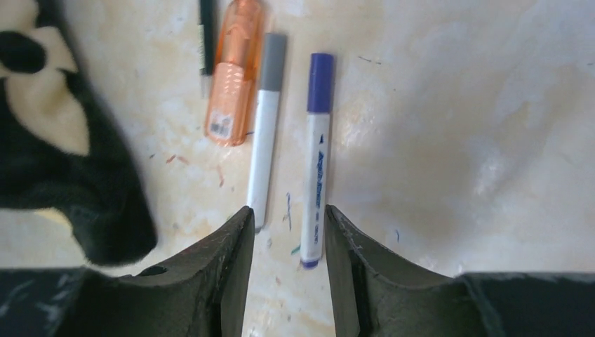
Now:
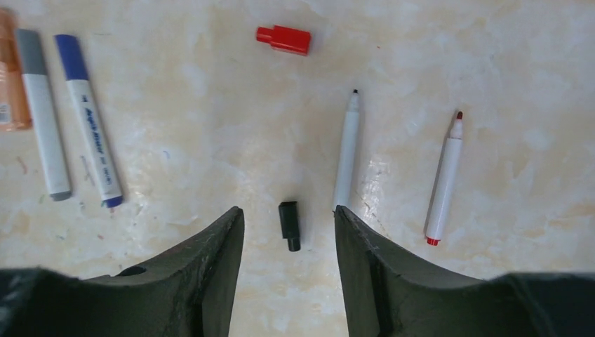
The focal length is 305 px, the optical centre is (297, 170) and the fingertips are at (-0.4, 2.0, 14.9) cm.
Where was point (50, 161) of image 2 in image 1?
[257, 192]
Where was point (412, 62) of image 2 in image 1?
out of view
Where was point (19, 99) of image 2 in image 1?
[243, 112]
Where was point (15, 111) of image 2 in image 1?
[236, 126]
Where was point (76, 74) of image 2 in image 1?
[321, 107]
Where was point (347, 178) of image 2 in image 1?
out of view
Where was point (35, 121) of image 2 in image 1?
[254, 144]
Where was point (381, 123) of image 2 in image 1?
out of view
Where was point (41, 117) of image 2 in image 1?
[262, 142]
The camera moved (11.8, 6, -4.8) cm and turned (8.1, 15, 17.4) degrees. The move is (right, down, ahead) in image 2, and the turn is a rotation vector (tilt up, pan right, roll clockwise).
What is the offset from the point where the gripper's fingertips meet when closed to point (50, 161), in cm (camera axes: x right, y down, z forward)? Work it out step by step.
Same point in image 1: (257, 192)
Lens distortion: small
With the camera's turn undone = (257, 192) rotated by (-8.1, -15, -17.4) degrees = (186, 264)
Disparity in x = 186 - 50 = 136 px
Pixels from centre = 186 - 297 = -111 px
Depth = (focal length × move right - pixels from centre × move ahead) / disparity = (305 × 11.8 - (-111) × (-4.8)) / 136 = (3599 - 532.8) / 136 = 3066.2 / 136 = 22.5 cm
Right of the camera ≈ -18.5 cm
Down from the camera ≈ -0.7 cm
From the fingertips = (right, down, depth) - fingertips = (-18.5, -0.7, 22.5) - (-0.4, 2.0, 14.9) = (-18.1, -2.7, 7.6) cm
Between the fingers? no
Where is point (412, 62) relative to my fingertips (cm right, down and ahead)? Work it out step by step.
Same point in image 1: out of view, so can't triangulate
Estimated depth ≈ 19.2 cm
Right of the camera = (x - centre x) × depth / focal length = (412 - 297) × 19.2 / 305 = 7.2 cm
Down from the camera = (y - centre y) × depth / focal length = (62 - 170) × 19.2 / 305 = -6.8 cm
From the fingertips = (right, down, depth) - fingertips = (7.2, -6.8, 19.2) - (-0.4, 2.0, 14.9) = (7.6, -8.8, 4.3) cm
Between the fingers? no
